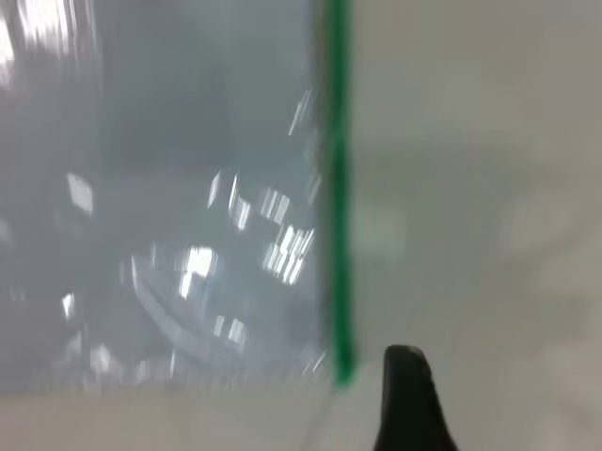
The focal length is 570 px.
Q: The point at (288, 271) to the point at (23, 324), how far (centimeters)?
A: It's about 14.8 cm.
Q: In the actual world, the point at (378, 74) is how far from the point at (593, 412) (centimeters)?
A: ~22.0 cm
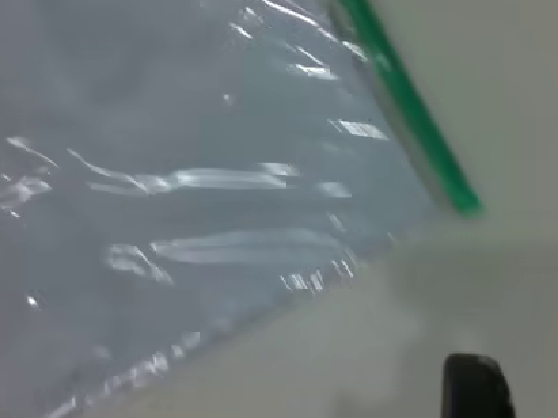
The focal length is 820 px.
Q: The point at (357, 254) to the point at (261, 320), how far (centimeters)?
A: It's about 4.9 cm.
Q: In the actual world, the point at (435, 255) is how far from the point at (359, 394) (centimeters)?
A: ~6.5 cm
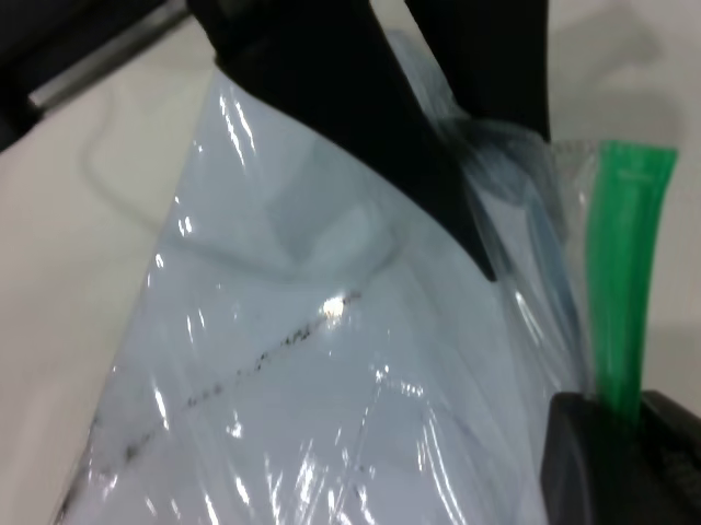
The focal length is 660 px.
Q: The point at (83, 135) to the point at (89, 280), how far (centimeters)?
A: It's about 6.4 cm.
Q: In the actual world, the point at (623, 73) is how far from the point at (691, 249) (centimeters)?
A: ~6.5 cm
